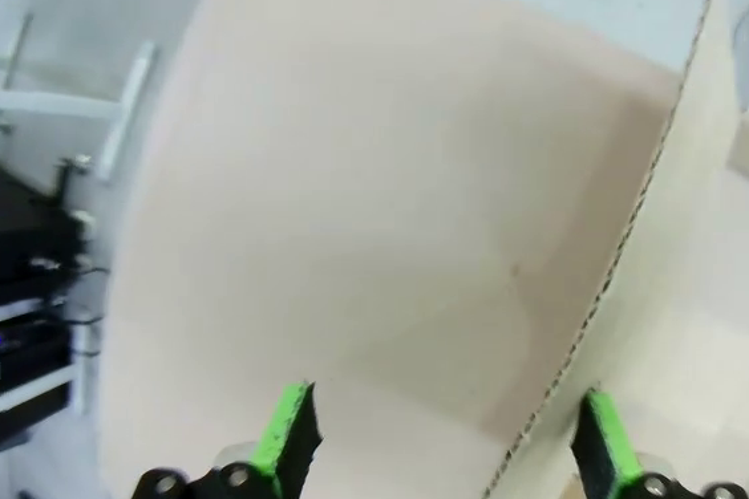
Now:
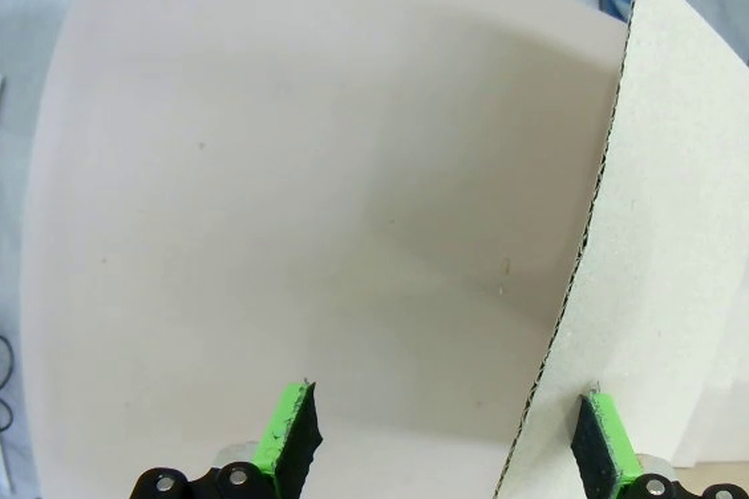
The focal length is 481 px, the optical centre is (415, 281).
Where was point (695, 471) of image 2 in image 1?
out of view
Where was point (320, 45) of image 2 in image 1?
[385, 62]
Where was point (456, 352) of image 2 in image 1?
[458, 334]
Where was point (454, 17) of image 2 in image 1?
[497, 49]
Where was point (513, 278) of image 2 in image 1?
[517, 279]
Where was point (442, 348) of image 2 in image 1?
[447, 328]
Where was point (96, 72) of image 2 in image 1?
[211, 58]
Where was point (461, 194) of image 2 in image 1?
[482, 199]
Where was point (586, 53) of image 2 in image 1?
[613, 90]
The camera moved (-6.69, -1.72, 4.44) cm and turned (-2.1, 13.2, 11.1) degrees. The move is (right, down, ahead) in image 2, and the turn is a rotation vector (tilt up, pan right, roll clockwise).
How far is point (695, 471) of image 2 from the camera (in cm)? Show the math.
Match in image 1: out of view, so can't triangulate
Depth by eye ≈ 32.8 cm
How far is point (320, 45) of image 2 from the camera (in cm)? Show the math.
Match in image 1: (385, 62)
Lens distortion: too large to triangulate
Depth by eye ≈ 24.6 cm
